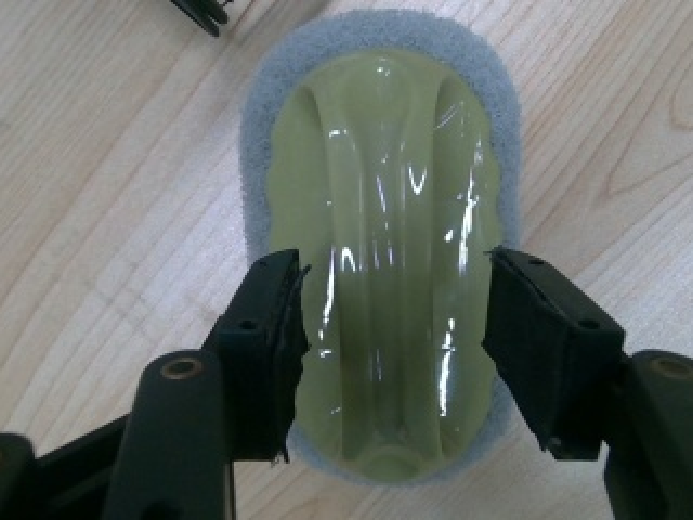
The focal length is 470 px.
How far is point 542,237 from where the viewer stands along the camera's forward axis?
150 mm

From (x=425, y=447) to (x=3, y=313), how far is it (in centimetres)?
15.4

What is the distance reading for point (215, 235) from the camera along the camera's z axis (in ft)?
0.52

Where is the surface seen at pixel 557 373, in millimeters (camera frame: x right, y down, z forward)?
(33, 18, 73)

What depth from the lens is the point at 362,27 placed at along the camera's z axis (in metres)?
0.12

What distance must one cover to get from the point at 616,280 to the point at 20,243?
7.87 inches

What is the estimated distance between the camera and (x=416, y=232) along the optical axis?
0.308 feet

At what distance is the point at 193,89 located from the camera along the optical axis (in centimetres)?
15.1

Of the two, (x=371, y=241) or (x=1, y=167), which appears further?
(x=1, y=167)

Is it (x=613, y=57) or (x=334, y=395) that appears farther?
(x=613, y=57)

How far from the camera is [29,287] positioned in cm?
16.4

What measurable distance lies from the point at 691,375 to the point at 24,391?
0.20 m

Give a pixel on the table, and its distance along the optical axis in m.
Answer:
[50,183], 0.158 m

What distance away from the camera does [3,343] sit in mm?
167

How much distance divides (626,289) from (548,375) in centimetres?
9.4

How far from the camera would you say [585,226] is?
148 millimetres

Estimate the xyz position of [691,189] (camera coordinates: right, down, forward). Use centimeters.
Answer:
(10.7, -2.2, 14.5)

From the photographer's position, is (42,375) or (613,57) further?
(42,375)
